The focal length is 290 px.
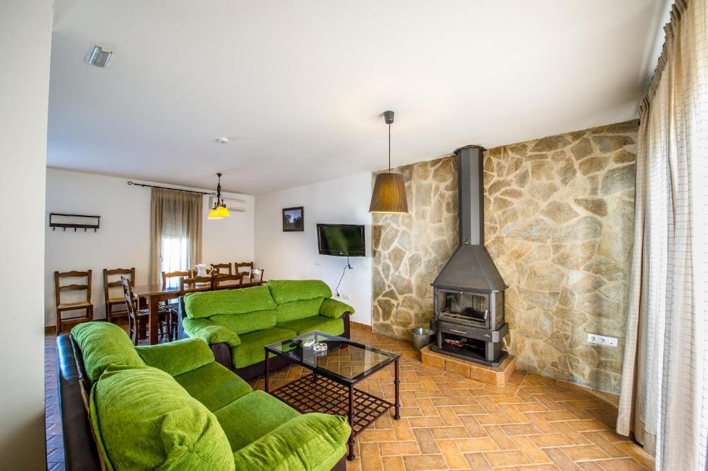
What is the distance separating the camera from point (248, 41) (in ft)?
4.90

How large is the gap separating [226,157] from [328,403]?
295 cm

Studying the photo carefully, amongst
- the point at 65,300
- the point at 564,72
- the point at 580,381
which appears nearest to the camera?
the point at 564,72

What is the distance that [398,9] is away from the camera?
4.20ft

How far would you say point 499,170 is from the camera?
314 cm

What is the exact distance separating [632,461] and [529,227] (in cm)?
191

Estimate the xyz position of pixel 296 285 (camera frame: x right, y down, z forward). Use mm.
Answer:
(-694, 607, 3432)

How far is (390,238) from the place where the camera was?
4.05 meters

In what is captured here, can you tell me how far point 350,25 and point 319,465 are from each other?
192cm

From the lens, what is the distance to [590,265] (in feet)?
8.60

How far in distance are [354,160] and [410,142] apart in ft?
2.84

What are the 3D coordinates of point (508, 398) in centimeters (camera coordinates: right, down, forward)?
(132, 139, 244)

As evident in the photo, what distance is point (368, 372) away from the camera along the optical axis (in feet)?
6.46

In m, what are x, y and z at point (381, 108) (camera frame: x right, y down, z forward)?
(0.21, -0.99, 2.22)

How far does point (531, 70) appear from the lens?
1736 millimetres

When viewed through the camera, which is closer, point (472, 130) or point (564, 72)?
point (564, 72)

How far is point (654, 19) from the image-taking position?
4.46ft

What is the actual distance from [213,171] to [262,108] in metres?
2.42

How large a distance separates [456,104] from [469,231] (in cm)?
140

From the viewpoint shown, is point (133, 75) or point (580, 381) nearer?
point (133, 75)

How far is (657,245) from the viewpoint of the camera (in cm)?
176

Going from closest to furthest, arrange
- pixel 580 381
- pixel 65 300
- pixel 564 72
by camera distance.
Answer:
pixel 564 72, pixel 580 381, pixel 65 300

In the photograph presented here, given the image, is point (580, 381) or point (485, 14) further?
point (580, 381)
